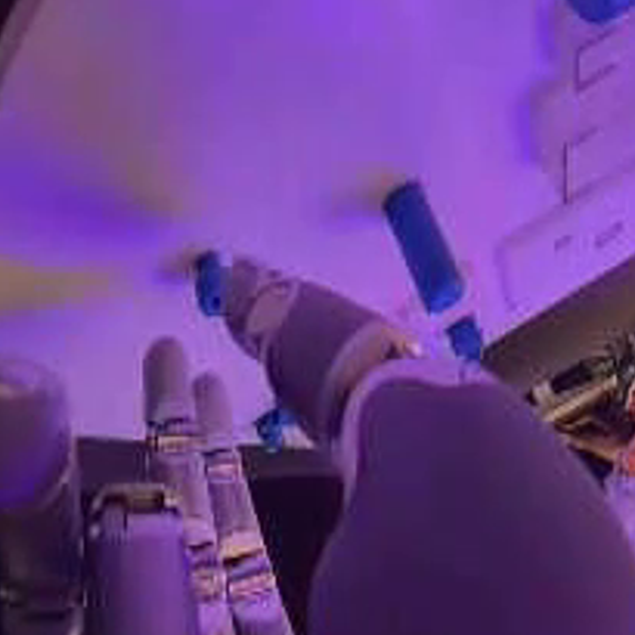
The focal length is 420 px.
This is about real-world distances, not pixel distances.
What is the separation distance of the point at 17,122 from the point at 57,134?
0.011 meters

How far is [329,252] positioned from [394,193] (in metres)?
0.035

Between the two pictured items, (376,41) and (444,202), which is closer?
(376,41)

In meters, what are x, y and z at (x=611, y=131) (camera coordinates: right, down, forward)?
(0.121, -0.072, 0.151)

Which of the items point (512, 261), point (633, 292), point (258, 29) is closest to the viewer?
point (258, 29)

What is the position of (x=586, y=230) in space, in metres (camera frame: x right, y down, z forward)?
(0.171, -0.055, 0.241)

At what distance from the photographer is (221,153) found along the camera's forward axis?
0.402 ft

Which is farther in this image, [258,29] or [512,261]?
[512,261]

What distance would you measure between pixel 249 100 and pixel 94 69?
42 millimetres

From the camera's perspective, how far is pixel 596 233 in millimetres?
251

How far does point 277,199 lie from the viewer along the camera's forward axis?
0.145 meters

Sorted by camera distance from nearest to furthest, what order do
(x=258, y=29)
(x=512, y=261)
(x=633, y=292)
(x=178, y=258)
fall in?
(x=258, y=29)
(x=178, y=258)
(x=512, y=261)
(x=633, y=292)

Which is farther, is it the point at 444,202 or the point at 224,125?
the point at 444,202

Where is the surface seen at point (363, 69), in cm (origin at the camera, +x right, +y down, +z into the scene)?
(1.3, -6.1, 12.1)

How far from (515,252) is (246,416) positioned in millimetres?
194

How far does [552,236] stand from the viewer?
232mm

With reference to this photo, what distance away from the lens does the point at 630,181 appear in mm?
213

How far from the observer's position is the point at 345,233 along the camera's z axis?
0.574 feet

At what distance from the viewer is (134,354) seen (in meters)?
0.172

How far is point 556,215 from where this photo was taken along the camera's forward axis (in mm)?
219

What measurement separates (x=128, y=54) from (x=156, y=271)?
67 mm

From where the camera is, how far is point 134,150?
0.107 metres
